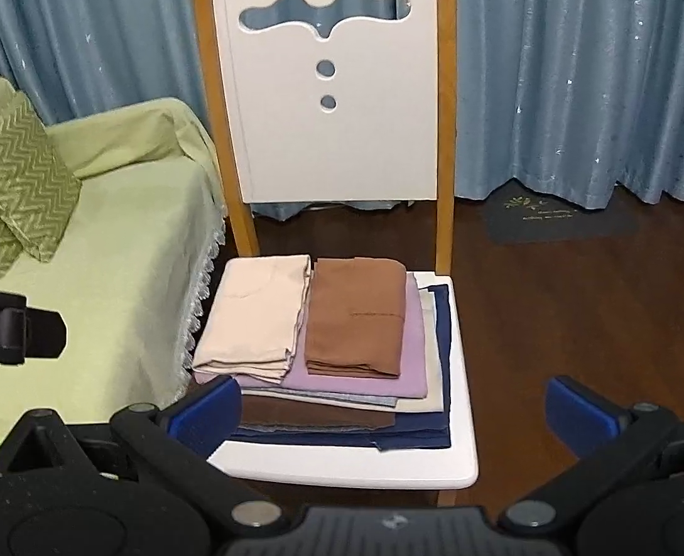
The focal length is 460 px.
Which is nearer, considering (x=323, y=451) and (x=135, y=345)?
(x=323, y=451)

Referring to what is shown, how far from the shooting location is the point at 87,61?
123.8cm

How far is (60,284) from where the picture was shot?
90.0cm

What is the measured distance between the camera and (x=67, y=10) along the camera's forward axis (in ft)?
3.620

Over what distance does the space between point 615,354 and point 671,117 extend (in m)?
0.896

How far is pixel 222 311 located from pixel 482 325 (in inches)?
34.27

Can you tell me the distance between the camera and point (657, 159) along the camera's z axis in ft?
4.625

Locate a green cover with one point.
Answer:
[110,302]

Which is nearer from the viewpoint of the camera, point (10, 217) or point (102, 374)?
point (102, 374)

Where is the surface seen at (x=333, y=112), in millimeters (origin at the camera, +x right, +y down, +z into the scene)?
(-15, -246, 675)

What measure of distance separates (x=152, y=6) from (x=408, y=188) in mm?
1000

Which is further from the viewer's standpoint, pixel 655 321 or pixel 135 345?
pixel 655 321

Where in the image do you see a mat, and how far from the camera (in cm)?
(558,220), 152.3 cm

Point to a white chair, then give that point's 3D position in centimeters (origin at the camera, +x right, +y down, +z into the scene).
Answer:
[330,144], at (-2.1, -20.4, 70.8)

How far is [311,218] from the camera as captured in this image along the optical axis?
64.45 inches

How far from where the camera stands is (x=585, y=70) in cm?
122.5

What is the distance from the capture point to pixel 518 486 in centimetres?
91.0

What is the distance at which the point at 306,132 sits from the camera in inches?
27.57

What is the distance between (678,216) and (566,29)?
89.4 cm

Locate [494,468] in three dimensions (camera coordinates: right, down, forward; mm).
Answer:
(331, 428, 955)
